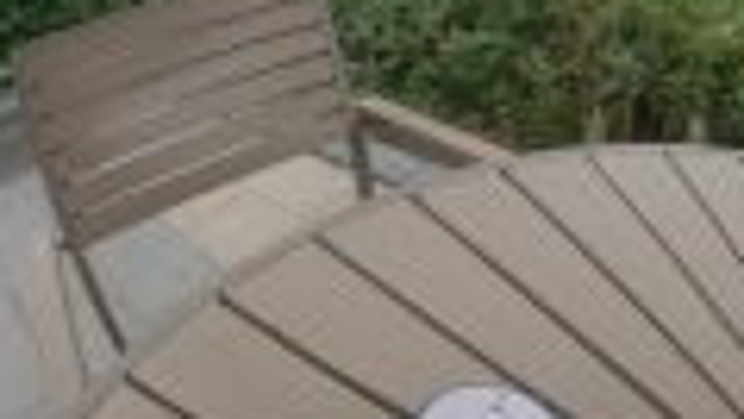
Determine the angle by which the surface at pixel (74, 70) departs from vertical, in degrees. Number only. 23
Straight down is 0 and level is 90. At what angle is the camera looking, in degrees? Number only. 57
